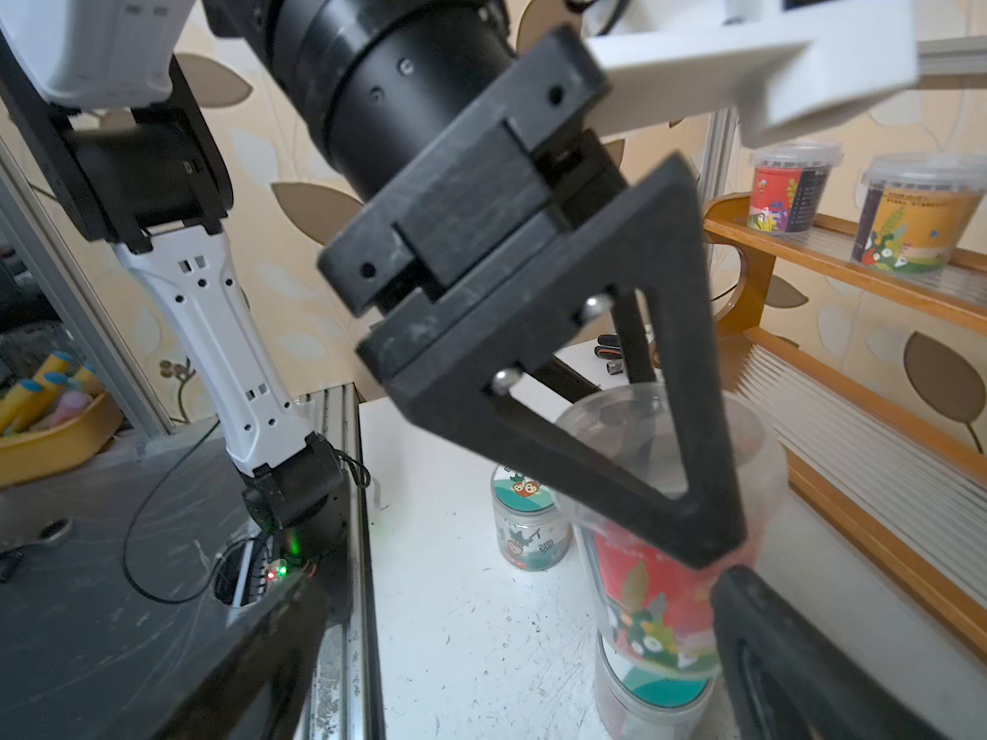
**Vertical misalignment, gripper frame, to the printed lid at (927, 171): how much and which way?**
7.2 centimeters up

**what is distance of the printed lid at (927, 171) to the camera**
25.8 centimeters

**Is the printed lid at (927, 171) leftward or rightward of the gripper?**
right

